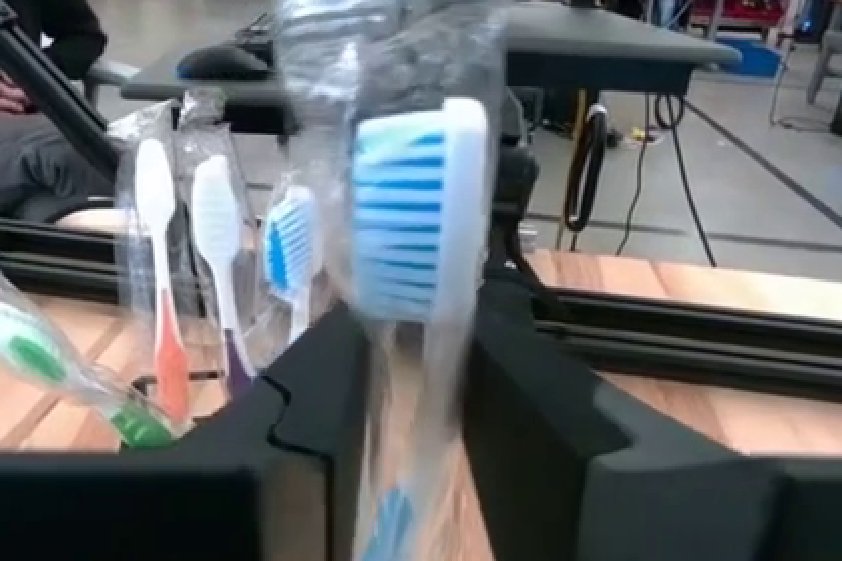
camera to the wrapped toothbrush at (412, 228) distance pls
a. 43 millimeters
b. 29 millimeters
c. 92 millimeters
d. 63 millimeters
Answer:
c
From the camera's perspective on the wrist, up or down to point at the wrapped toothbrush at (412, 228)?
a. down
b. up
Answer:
b
